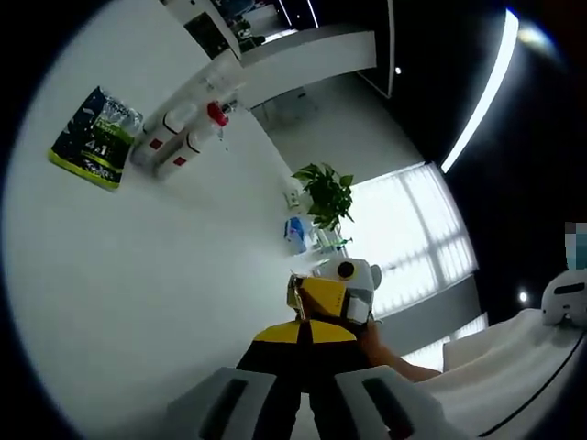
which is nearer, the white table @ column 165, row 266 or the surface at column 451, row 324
The white table @ column 165, row 266 is the nearer one.
